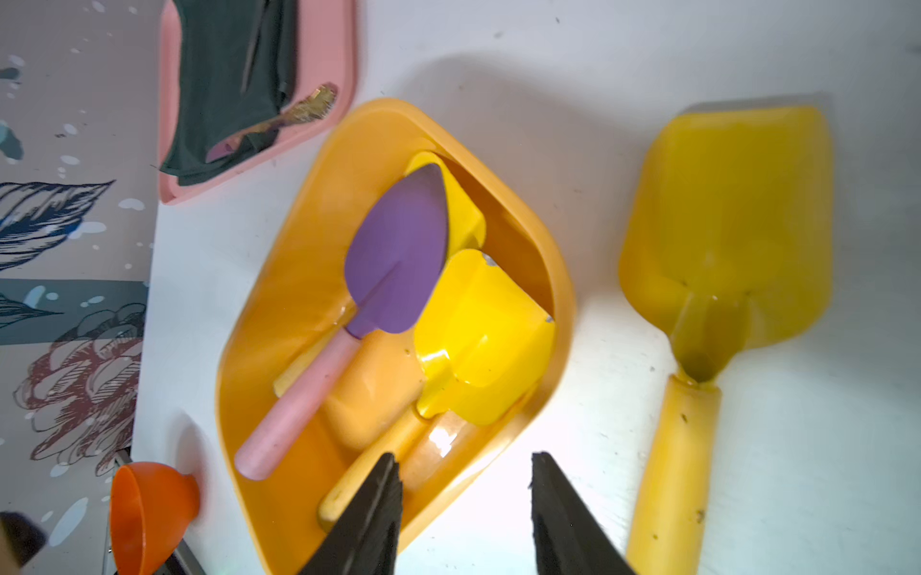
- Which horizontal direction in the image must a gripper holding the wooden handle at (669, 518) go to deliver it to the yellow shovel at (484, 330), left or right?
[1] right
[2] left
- [2] left
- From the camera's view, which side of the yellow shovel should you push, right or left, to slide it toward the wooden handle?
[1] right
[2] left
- [2] left
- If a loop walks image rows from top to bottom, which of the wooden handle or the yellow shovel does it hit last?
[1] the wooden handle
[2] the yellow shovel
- [1] the wooden handle
